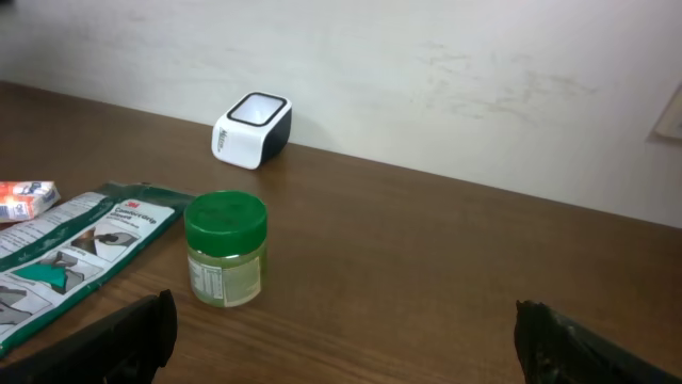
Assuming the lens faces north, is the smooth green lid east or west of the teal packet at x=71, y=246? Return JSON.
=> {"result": "east"}
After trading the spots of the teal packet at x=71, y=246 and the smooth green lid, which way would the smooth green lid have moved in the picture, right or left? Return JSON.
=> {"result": "left"}
